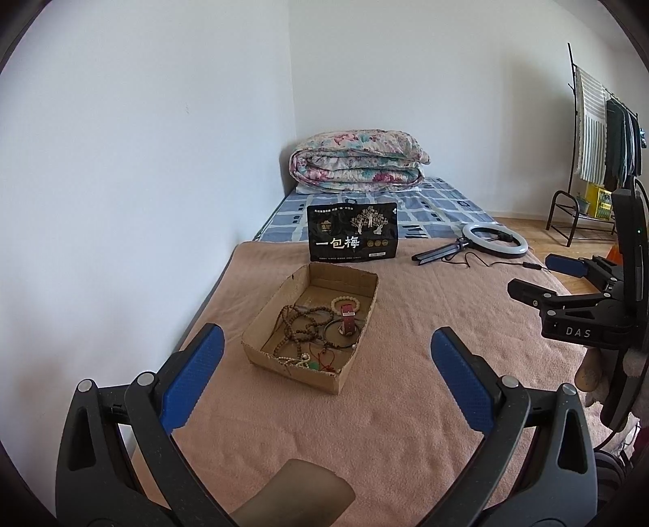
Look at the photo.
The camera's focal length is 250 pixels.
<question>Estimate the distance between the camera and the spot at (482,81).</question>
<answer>124.8 cm</answer>
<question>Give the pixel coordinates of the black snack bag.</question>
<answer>(352,238)</answer>
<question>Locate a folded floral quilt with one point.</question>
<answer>(357,166)</answer>
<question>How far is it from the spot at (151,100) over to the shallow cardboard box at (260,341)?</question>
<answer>49.4 cm</answer>
